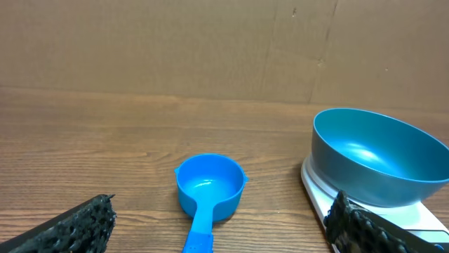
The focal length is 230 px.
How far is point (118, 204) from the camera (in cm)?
29.2
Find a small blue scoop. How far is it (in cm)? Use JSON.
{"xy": [211, 178], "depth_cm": 32.8}
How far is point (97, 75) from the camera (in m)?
0.569
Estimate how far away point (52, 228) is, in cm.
6.4
